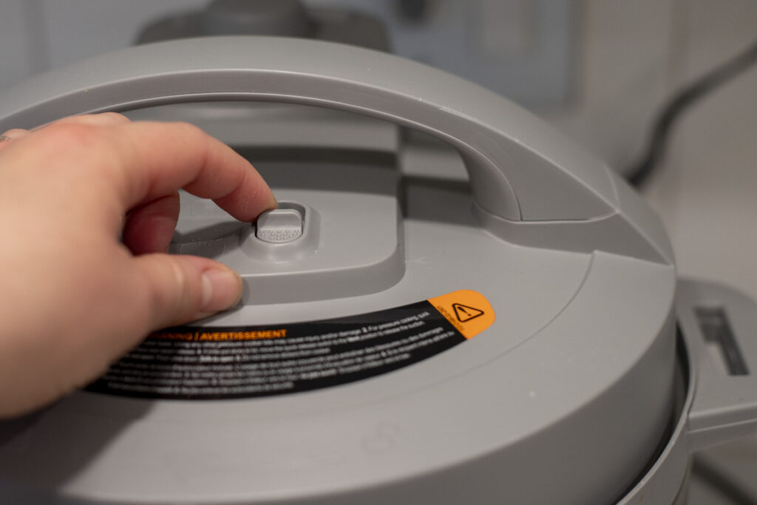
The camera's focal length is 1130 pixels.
- Quick one: how much further out is the dark vent slot at (721, 341) than the recessed button housing at (279, 225)?
A: 0.056 m
B: 0.027 m
- A: 0.056 m
- please estimate depth for the black warning sticker
A: 0.197 m
B: 0.072 m
C: 0.119 m
D: 0.325 m
- D: 0.325 m
- Can you measure the black warning sticker at (292, 350) to the recessed button housing at (279, 225)?
A: 0.081 m
B: 0.047 m
- B: 0.047 m
- Which is nearer to the camera, would you say: the spot at pixel (529, 392) or the spot at pixel (338, 235)?
A: the spot at pixel (338, 235)
B: the spot at pixel (529, 392)
- B: the spot at pixel (529, 392)
- How much is the distance from the spot at pixel (529, 392) to the dark vent slot at (721, 341)?
A: 0.070 m
B: 0.237 m
C: 0.436 m
D: 0.129 m
- D: 0.129 m
- How far apart are the spot at pixel (387, 387) and the spot at pixel (338, 235) in real space, point to point?
A: 0.122 m
B: 0.064 m
- B: 0.064 m
- Along the viewing direction, how far away is the spot at pixel (378, 286)?
A: 0.185 m
B: 0.349 m
C: 0.098 m
D: 0.660 m
- B: 0.349 m
